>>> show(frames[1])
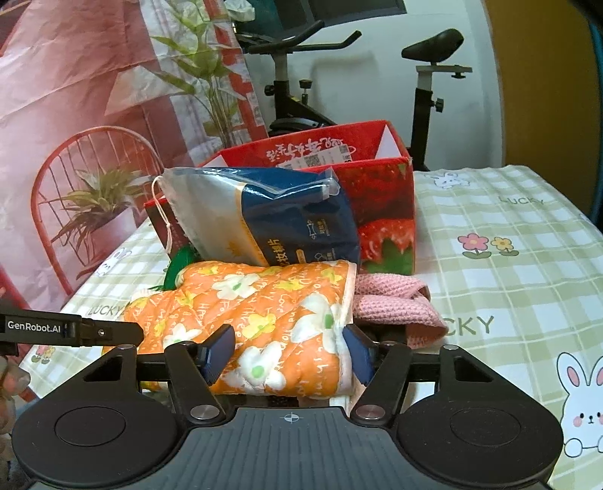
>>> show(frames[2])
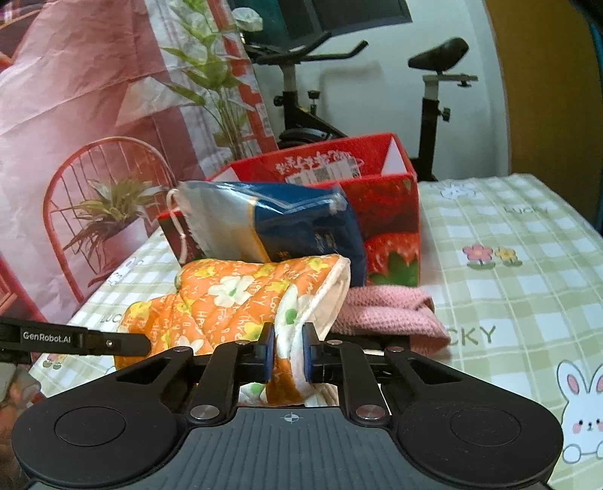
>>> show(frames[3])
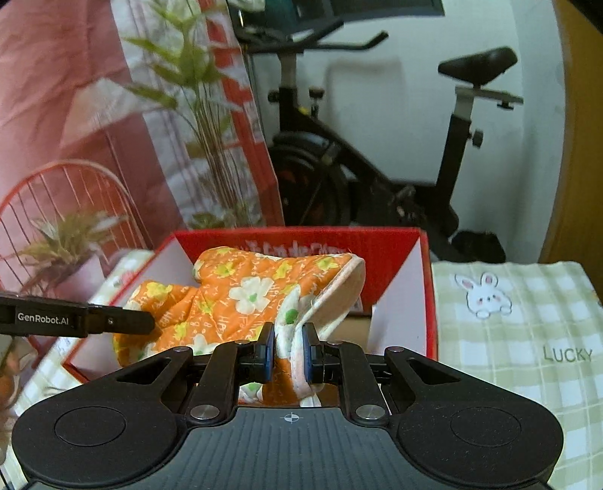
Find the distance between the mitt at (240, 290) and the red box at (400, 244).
About 162 millimetres, straight-line.
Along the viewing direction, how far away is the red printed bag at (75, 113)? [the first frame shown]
Close to 477 millimetres.
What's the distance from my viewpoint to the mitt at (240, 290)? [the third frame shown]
Close to 188 millimetres.
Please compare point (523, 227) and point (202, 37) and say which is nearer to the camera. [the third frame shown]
Point (202, 37), I think.
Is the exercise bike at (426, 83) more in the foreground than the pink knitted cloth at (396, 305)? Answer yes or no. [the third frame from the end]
no
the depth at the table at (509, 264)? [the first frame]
Looks like 241 millimetres.
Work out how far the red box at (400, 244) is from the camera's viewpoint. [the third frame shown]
About 258 millimetres from the camera.
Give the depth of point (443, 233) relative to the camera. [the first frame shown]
Depth: 323 millimetres.
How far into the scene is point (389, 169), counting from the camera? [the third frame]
Somewhere near 1088 millimetres.
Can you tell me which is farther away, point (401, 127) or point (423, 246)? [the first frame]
It would be point (401, 127).
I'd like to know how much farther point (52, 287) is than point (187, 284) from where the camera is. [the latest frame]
Close to 109 millimetres.
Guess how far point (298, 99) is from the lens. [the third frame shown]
Approximately 891 millimetres.
